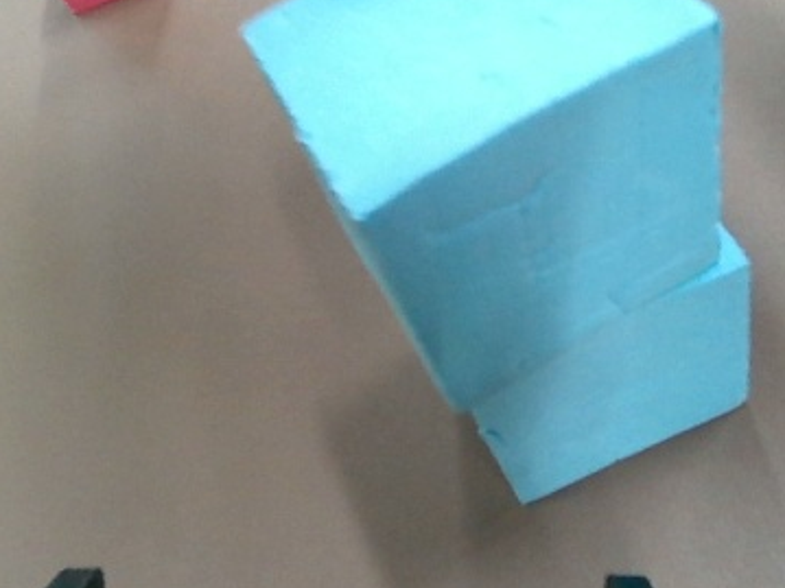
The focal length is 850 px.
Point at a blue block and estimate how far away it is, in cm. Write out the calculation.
Pixel: (659, 370)
Endpoints: (508, 475), (748, 303)
Span in pixels = sqrt((748 - 508)^2 + (475 - 303)^2) = 295 px
Real span ≈ 6.5 cm
Distance = focal length * real span / span in pixels = 850 * 6.5 / 295 = 18.7 cm
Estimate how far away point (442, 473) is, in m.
0.224
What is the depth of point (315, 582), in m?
0.216
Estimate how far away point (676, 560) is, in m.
0.194
